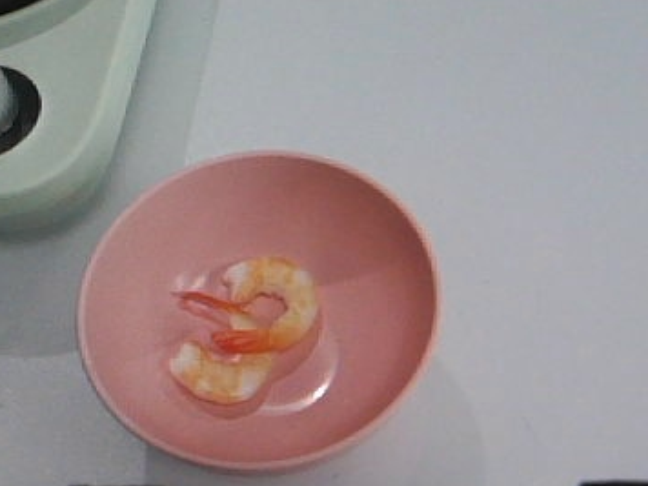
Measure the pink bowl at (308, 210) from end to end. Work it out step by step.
Real size ≈ 13.1 cm
Edges: (79, 310), (437, 310)
Size in the image = 437 - 79 = 358 px
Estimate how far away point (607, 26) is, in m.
0.472
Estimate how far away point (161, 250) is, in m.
0.363
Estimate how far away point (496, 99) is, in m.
0.449
